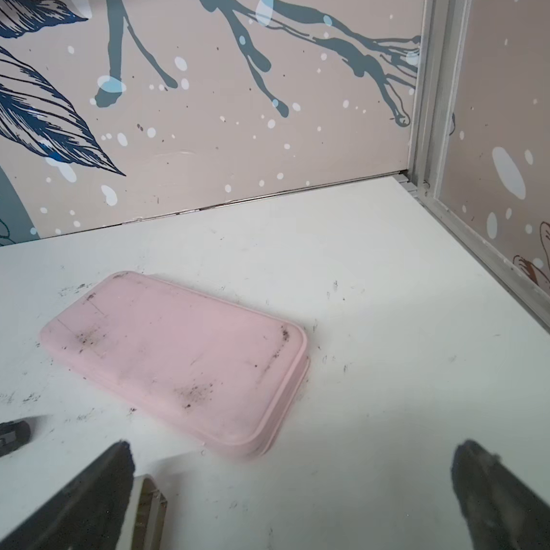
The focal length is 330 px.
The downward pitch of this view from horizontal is 38 degrees.
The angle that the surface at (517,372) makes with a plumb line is 90 degrees.
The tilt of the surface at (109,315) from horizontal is 0 degrees.
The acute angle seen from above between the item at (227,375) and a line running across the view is 29 degrees.
